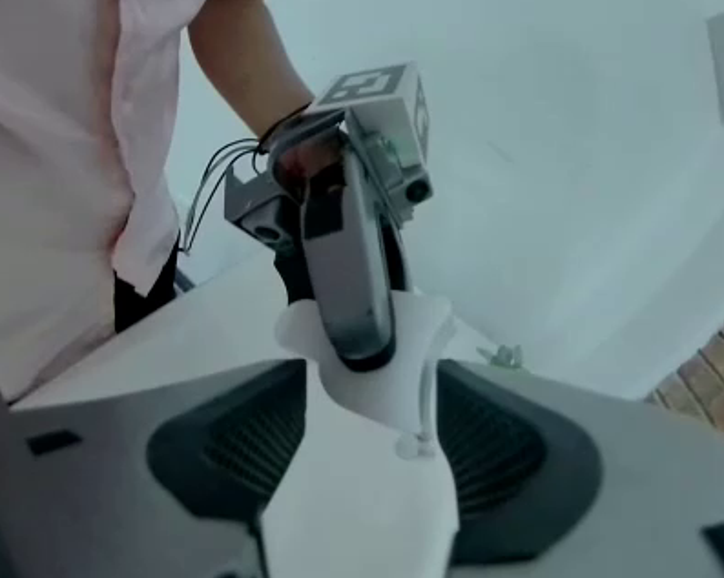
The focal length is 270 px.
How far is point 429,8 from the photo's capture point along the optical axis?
34.3cm

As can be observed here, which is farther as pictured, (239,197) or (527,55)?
(527,55)

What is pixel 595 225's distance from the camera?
0.45m

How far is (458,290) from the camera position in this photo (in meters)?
0.64

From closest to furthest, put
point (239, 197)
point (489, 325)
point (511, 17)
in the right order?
point (239, 197), point (511, 17), point (489, 325)

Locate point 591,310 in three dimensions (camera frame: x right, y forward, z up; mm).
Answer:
(480, 487, -71)

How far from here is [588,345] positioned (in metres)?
0.46

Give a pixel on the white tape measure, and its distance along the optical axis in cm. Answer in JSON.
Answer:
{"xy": [393, 392], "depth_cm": 10.6}

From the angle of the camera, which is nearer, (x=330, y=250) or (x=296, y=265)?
(x=330, y=250)

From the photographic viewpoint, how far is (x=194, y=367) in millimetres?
271

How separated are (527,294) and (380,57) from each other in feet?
2.03

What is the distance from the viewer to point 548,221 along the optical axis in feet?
1.60

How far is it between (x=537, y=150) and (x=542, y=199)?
0.331 feet

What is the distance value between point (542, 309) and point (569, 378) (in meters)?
0.17

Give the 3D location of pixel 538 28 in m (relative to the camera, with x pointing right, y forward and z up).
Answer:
(0.333, 0.300, 0.458)

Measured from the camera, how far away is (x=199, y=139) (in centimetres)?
67.8

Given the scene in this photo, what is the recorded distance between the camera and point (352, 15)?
1.282ft

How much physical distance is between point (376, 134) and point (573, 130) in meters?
0.50
